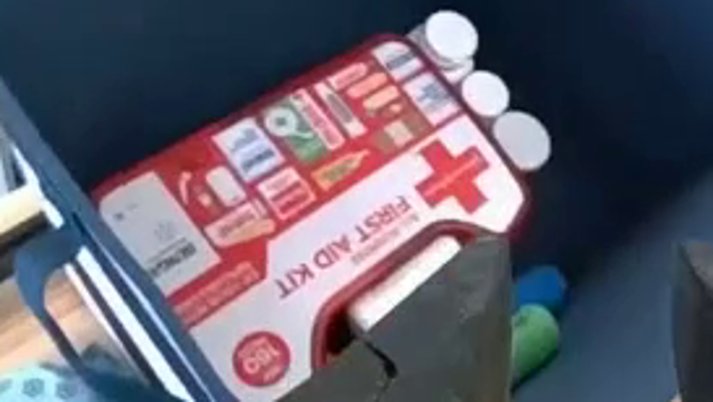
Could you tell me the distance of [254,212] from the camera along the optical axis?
19.83 inches

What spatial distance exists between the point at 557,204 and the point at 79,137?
12.99 inches

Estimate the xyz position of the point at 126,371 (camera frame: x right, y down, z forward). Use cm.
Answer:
(-12.6, 9.6, 52.4)

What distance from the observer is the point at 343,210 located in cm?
51.9

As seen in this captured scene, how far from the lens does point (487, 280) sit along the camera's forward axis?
3.58 inches

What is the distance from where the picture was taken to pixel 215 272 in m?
0.485

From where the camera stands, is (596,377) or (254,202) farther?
(254,202)

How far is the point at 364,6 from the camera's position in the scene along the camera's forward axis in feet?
1.819

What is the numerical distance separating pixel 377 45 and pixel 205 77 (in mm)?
128

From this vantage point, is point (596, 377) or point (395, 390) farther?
point (596, 377)

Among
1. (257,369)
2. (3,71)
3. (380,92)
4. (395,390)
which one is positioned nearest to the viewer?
(395,390)

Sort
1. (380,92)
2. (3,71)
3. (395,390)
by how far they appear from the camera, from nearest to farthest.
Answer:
1. (395,390)
2. (3,71)
3. (380,92)

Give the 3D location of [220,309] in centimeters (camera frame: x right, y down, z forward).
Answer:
(-6.9, 5.7, 47.8)

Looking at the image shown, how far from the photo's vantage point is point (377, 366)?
0.239 ft

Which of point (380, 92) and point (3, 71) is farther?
point (380, 92)

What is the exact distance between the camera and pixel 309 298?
1.616 feet

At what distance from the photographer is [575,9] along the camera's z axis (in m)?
0.570

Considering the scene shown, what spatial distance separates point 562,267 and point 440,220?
0.381ft

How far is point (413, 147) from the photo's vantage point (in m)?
0.548

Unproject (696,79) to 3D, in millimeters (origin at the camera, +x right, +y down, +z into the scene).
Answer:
(224, -80, 528)

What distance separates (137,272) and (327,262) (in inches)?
8.23

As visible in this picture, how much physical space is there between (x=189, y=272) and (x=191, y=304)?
0.017 m

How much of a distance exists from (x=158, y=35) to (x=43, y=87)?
0.212ft
